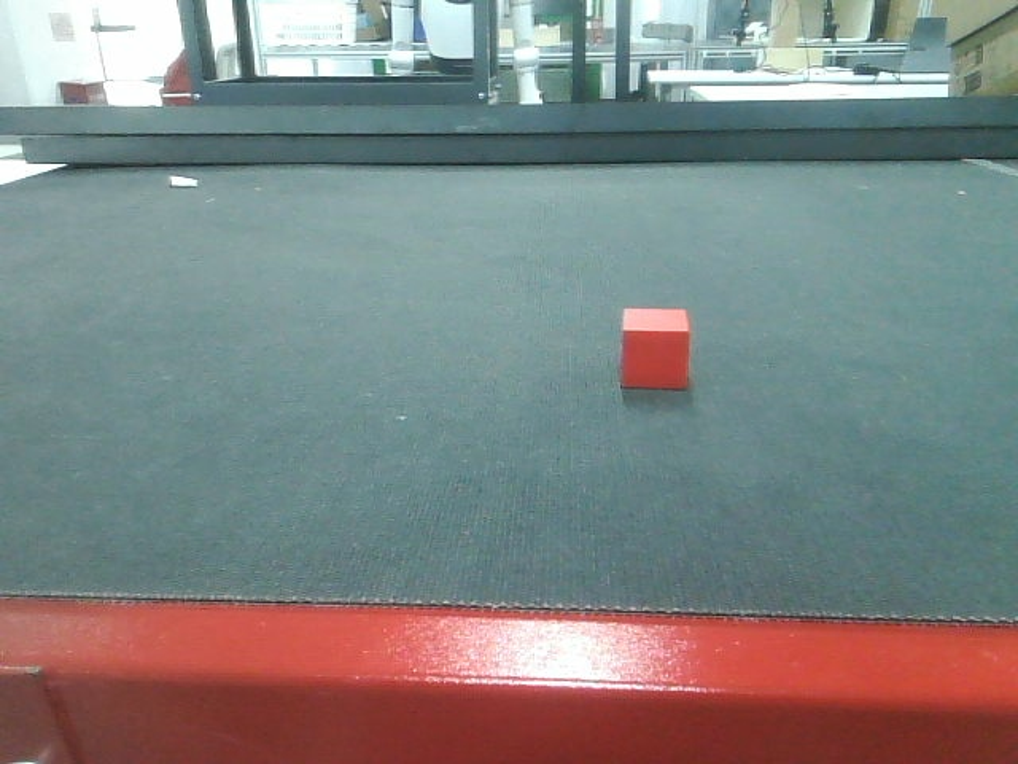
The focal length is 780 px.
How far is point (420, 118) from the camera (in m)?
1.07
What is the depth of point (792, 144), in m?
1.05
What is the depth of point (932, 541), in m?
0.30
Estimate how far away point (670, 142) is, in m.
1.06
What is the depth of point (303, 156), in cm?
112.3
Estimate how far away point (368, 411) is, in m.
0.42
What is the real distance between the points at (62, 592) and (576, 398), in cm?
25.3
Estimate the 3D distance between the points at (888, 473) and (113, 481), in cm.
34.8
